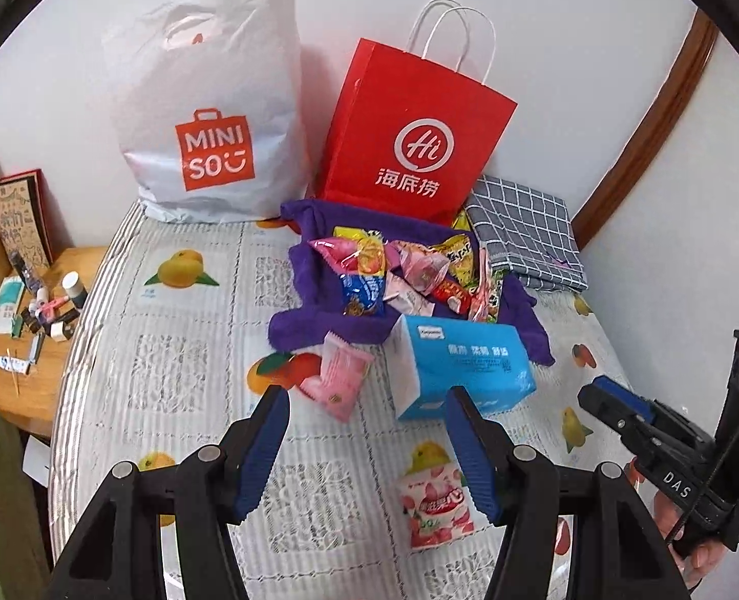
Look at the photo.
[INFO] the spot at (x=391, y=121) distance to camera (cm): 35.2
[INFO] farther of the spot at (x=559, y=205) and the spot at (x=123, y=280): spot at (x=559, y=205)
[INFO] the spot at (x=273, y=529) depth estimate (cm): 18.4
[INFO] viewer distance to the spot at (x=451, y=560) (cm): 20.1
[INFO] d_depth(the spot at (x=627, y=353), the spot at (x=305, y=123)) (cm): 15.4
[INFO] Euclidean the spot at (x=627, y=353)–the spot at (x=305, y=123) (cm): 85.8
